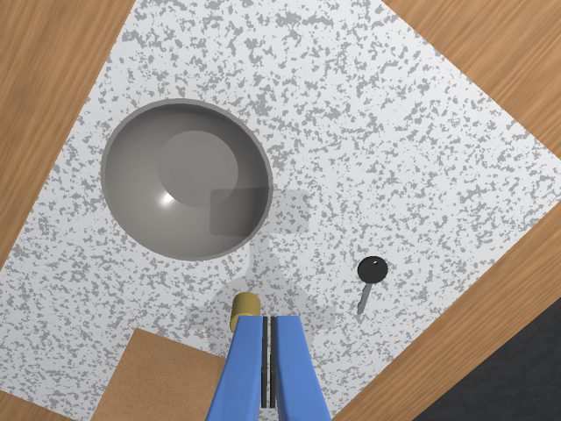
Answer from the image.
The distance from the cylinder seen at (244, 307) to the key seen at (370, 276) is 0.11 m.
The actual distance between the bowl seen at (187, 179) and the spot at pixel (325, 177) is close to 0.11 m.
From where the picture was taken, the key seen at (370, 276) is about 0.32 m away.
